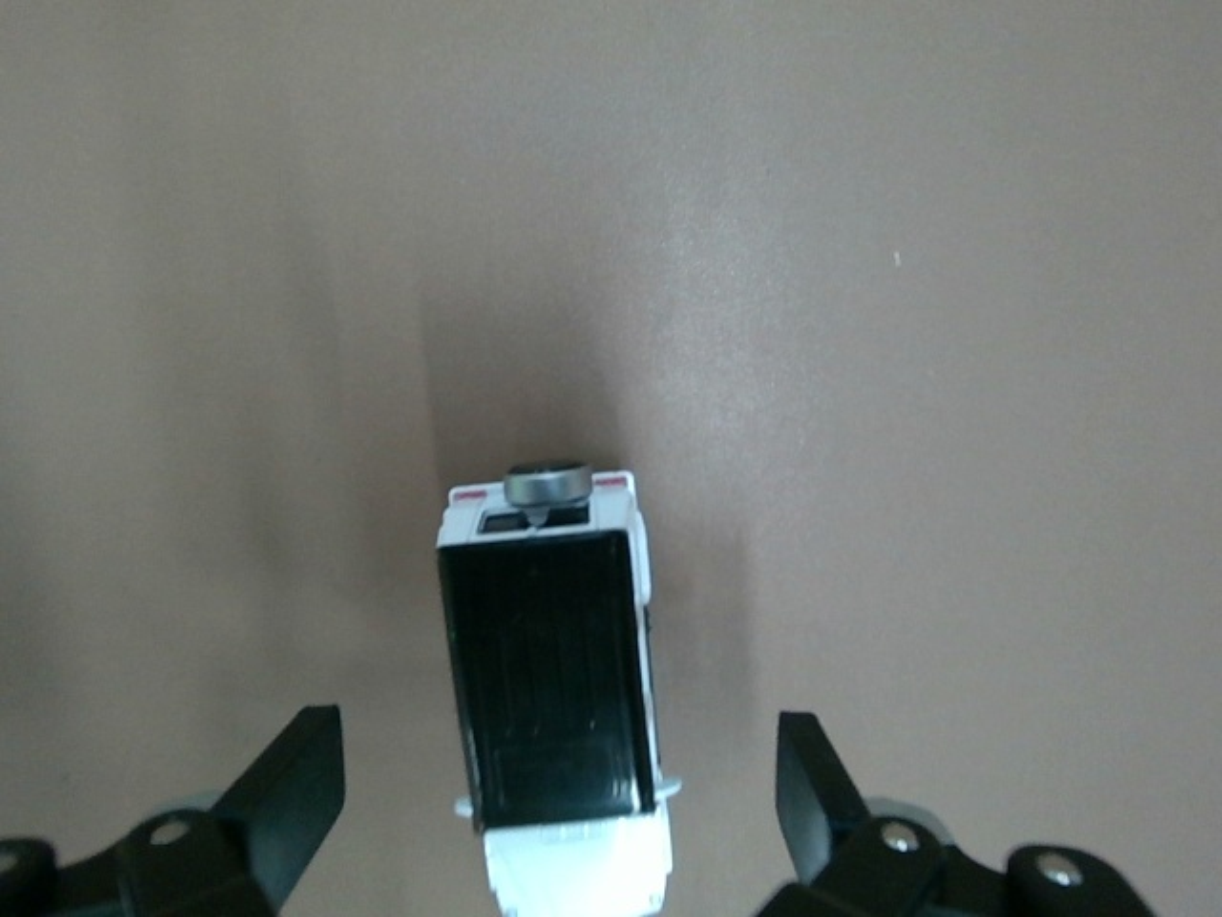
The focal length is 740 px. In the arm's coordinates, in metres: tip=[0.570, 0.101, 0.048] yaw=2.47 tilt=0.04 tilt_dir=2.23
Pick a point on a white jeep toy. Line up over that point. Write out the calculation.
White jeep toy: pixel (541, 549)
Where the gripper would land: (567, 713)
Gap right in the picture ≈ -0.005 m
Gap up in the picture ≈ 0.039 m
Picture right, in the arm's axes = (cos(yaw), sin(yaw)) = (cos(2.47), sin(2.47)) = (-0.783, 0.622)
Picture up, in the arm's axes = (-sin(yaw), cos(yaw)) = (-0.622, -0.783)
Move = gap right × picture right + gap up × picture up = -0.005 × (-0.783, 0.622) + 0.039 × (-0.622, -0.783) = (-0.020, -0.034) m
New position = tip + move = (0.570, 0.101) + (-0.020, -0.034) = (0.550, 0.067) m
Length of the move = √((-0.020)² + (-0.034)²) = 0.039 m
Lined up before moving (within 0.02 m)? 0.039 ≥ 0.02, so no
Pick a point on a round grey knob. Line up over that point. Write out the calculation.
Round grey knob: pixel (541, 482)
Where the gripper would land: (567, 713)
Gap right in the picture ≈ -0.006 m
Gap up in the picture ≈ 0.053 m
Picture right, in the arm's axes = (cos(yaw), sin(yaw)) = (cos(2.47), sin(2.47)) = (-0.783, 0.622)
Picture up, in the arm's axes = (-sin(yaw), cos(yaw)) = (-0.622, -0.783)
Move = gap right × picture right + gap up × picture up = -0.006 × (-0.783, 0.622) + 0.053 × (-0.622, -0.783) = (-0.028, -0.045) m
New position = tip + move = (0.570, 0.101) + (-0.028, -0.045) = (0.542, 0.056) m
Length of the move = √((-0.028)² + (-0.045)²) = 0.053 m
Lined up before moving (within 0.02 m)? 0.053 ≥ 0.02, so no
